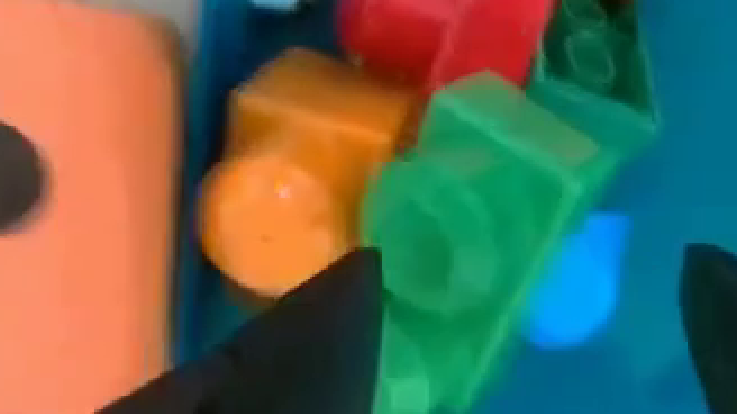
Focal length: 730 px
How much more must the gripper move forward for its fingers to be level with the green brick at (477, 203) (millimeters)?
roughly 9 mm

